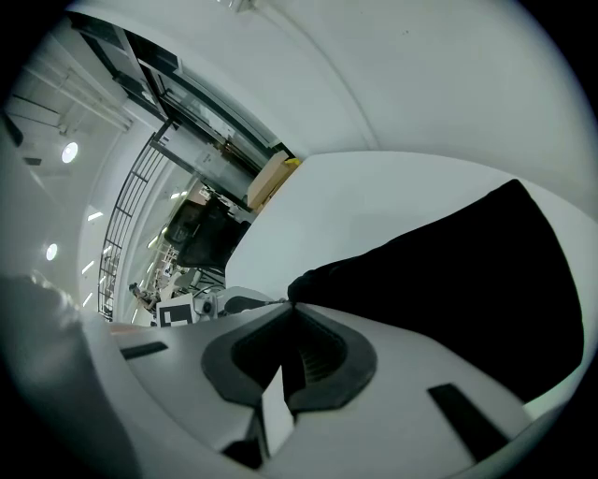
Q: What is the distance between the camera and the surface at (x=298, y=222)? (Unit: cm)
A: It's about 37.1 centimeters away.
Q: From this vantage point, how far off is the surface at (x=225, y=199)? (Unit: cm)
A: About 287.4 centimeters from the camera.
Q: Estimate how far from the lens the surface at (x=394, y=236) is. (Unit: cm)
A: 18.8 centimeters from the camera.
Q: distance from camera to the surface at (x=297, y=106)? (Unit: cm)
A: That's 34.2 centimeters.
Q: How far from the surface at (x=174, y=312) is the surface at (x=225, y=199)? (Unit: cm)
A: That's roughly 315.0 centimeters.
